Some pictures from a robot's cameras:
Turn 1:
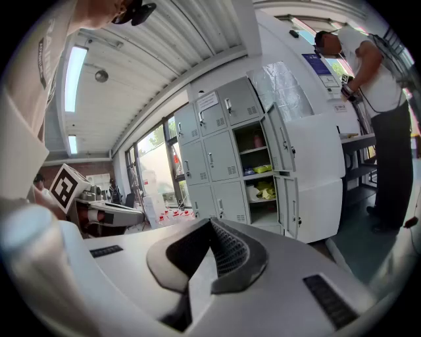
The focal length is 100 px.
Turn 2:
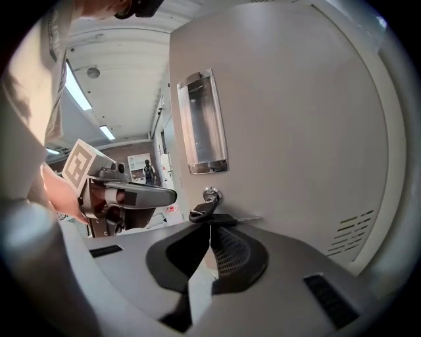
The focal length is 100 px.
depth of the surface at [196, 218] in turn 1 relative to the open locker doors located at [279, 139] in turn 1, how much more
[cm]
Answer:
50.3 centimetres.
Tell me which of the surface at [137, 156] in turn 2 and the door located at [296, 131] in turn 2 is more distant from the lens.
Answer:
The surface at [137, 156] in turn 2.
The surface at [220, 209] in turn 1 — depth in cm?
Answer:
92.0 centimetres.
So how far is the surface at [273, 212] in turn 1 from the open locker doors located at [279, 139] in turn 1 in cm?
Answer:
72.2 centimetres.
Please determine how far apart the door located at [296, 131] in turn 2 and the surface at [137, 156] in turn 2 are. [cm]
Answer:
483.5 centimetres.
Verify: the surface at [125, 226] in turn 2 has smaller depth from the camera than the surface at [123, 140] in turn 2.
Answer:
Yes.
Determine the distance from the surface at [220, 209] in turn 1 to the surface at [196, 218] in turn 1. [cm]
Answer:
34.1 centimetres.
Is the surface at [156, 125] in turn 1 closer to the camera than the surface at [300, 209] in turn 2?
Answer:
No.
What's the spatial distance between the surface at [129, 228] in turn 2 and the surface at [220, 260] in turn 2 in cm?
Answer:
19.0 centimetres.
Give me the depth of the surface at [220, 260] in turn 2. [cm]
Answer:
8.1 centimetres.
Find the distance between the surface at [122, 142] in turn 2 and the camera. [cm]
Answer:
336.4 centimetres.
